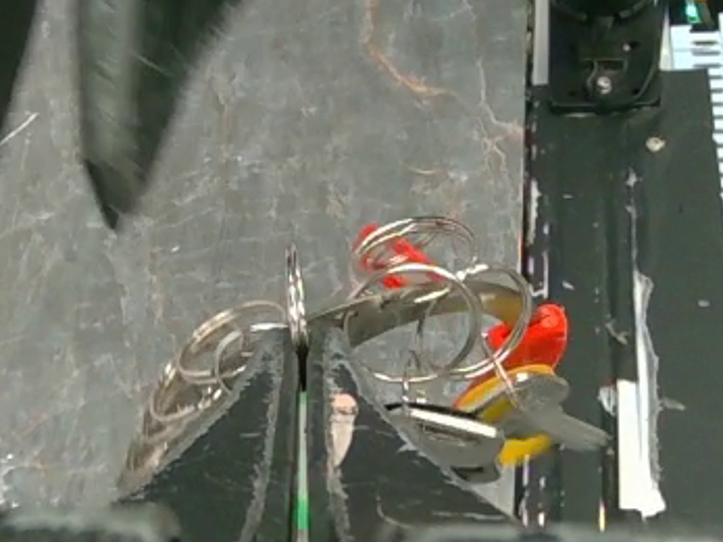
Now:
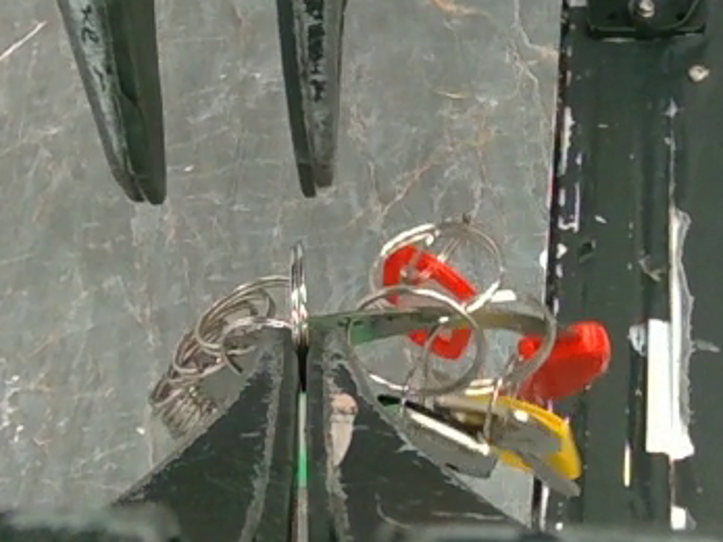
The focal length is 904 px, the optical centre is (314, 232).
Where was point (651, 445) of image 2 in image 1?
[623, 502]
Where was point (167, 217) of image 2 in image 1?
[156, 296]
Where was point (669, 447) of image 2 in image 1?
[641, 503]
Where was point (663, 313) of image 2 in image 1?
[631, 374]
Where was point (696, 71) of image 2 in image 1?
[653, 143]
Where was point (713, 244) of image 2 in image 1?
[675, 306]
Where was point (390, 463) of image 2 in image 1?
on the gripper
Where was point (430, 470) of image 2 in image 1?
on the gripper
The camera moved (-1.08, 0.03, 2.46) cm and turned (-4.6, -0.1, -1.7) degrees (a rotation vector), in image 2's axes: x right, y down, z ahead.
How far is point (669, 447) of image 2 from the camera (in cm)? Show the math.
Same point in image 1: (641, 503)
Lens distortion: small
With the camera's turn undone = (641, 503) rotated by (4.6, 0.1, 1.7) degrees = (629, 435)
Parallax in x = 629 - 669 = -40 px
Pixels from centre = 629 - 314 = 315 px
Depth = (focal length × move right - pixels from centre × move ahead) / parallax = (904 × (-1.08) - 315 × 2.46) / (-40) = (-976.32 - 774.9) / (-40) = -1751.22 / (-40) = 43.8 cm
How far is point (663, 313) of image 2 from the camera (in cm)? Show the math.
Same point in image 1: (631, 374)
Lens distortion: small
With the camera's turn undone = (631, 374) rotated by (4.6, 0.1, 1.7) degrees = (626, 310)
Parallax in x = 626 - 663 = -37 px
Pixels from centre = 626 - 314 = 312 px
Depth = (focal length × move right - pixels from centre × move ahead) / parallax = (904 × (-1.08) - 312 × 2.46) / (-37) = (-976.32 - 767.52) / (-37) = -1743.84 / (-37) = 47.1 cm
